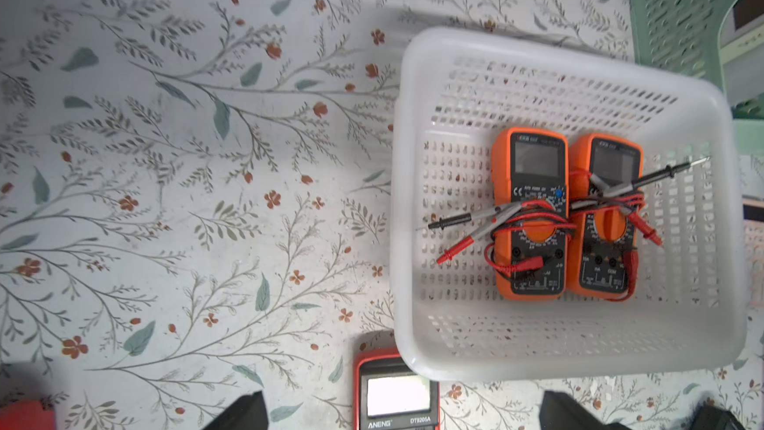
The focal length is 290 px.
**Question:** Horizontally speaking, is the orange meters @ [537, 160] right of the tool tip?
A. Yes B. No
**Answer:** A

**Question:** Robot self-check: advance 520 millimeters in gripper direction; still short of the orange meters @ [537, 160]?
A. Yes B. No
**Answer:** B

